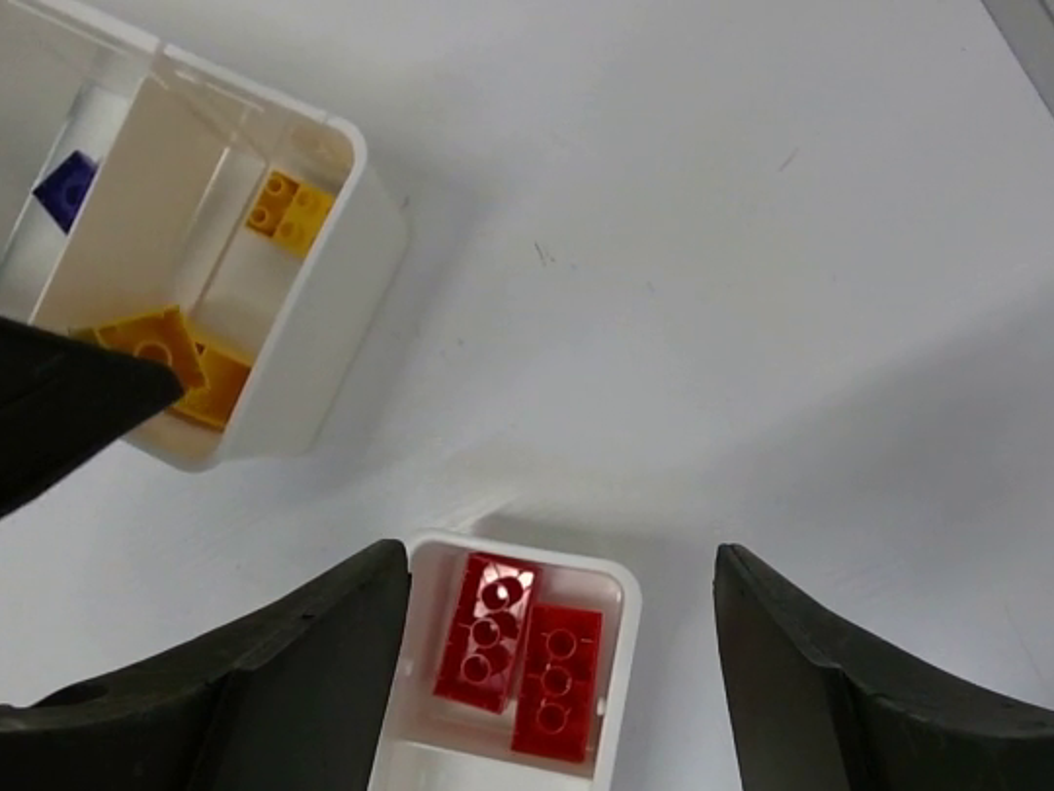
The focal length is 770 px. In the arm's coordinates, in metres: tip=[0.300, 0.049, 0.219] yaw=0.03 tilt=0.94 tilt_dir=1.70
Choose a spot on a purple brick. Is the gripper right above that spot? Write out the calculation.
Purple brick: pixel (59, 194)
Where the gripper would land: (641, 532)
Error right in the picture ≈ -0.280 m
Error up in the picture ≈ 0.162 m
Picture right, in the arm's axes = (cos(yaw), sin(yaw)) = (cos(0.03), sin(0.03)) = (1.000, 0.030)
Picture up, in the arm's axes = (-sin(yaw), cos(yaw)) = (-0.030, 1.000)
Move = error right × picture right + error up × picture up = -0.280 × (1.000, 0.030) + 0.162 × (-0.030, 1.000) = (-0.285, 0.154) m
Goal = tip + move = (0.300, 0.049) + (-0.285, 0.154) = (0.015, 0.203) m
Length of the move = √((-0.285)² + 0.154²) = 0.324 m
Lined up (within 0.02 m)? 0.324 ≥ 0.02, so no
